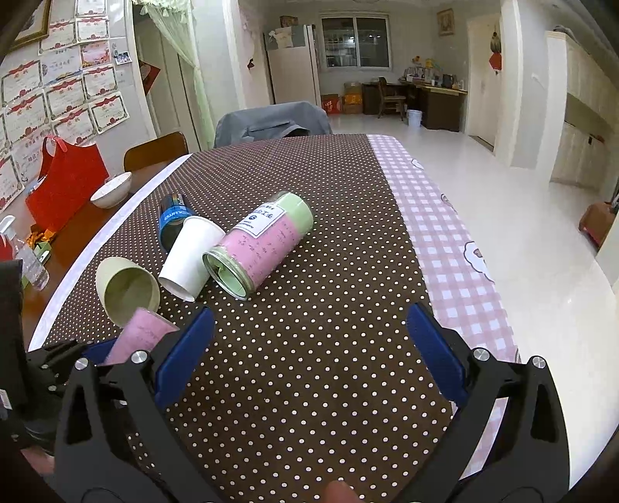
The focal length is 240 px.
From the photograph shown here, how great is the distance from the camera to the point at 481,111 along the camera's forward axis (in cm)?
268.1

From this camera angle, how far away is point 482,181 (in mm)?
1857

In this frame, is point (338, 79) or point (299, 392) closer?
point (299, 392)

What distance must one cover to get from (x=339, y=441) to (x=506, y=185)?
264.3 cm

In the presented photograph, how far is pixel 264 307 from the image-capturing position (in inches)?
9.72

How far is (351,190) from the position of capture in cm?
41.3

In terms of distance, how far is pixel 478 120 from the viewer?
2.805 meters

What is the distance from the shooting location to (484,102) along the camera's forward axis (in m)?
2.504

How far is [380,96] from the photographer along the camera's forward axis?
3778mm

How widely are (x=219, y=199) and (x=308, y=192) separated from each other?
178 millimetres

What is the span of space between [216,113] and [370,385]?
256.3 centimetres

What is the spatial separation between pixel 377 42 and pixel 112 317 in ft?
17.692

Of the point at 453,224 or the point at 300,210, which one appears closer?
the point at 300,210

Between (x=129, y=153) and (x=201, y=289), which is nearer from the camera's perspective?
(x=201, y=289)

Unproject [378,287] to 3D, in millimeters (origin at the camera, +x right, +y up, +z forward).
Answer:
(74, -52, 250)

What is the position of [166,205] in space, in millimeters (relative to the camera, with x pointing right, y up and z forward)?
(-225, 53, 324)

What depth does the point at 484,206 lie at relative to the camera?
1542mm
